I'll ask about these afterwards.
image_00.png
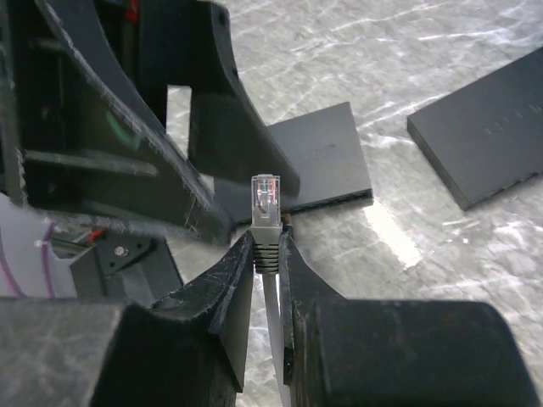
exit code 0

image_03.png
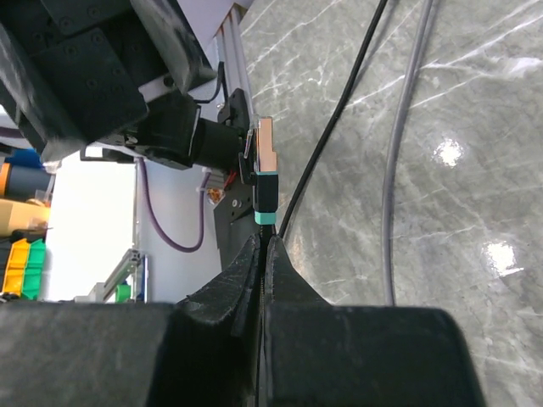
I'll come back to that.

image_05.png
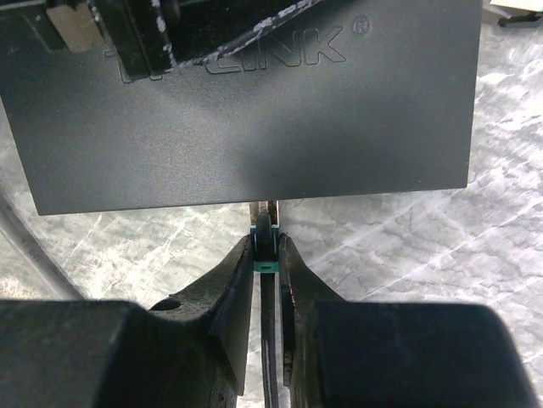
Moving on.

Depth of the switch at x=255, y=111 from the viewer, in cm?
11.1 centimeters
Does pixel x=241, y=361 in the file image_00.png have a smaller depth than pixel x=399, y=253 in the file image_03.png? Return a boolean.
True
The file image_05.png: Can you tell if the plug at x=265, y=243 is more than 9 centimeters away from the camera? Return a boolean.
True
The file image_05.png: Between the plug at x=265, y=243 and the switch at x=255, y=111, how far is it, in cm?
5.3 centimeters
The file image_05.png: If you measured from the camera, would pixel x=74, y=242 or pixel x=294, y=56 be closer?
Pixel x=294, y=56
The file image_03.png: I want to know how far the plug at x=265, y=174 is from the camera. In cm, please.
13.1 centimeters
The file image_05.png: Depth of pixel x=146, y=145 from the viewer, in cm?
11.6 centimeters
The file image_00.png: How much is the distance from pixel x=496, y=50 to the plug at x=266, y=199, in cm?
33.8 centimeters
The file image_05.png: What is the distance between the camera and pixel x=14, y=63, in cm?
10.9 centimeters
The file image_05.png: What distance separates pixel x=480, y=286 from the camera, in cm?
15.3 centimeters
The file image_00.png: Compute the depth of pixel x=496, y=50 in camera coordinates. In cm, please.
33.7 centimeters
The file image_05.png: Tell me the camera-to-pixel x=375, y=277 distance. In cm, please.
15.5 centimeters
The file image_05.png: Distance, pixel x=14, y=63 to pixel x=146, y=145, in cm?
4.9 centimeters
